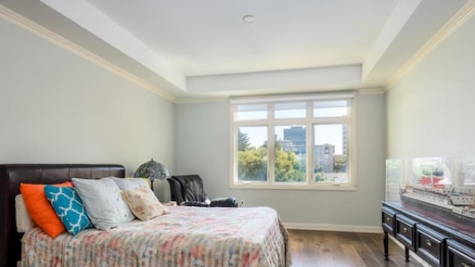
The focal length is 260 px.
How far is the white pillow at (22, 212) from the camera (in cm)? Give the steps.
Edge pixels: (15, 195), (31, 229)
True size ≈ 30.3 cm
Size in the image = sqrt((31 - 15)^2 + (229 - 195)^2) = 38 px
Distance = focal length * true size / size in the image = 260 * 30.3 / 38 = 207.3 cm
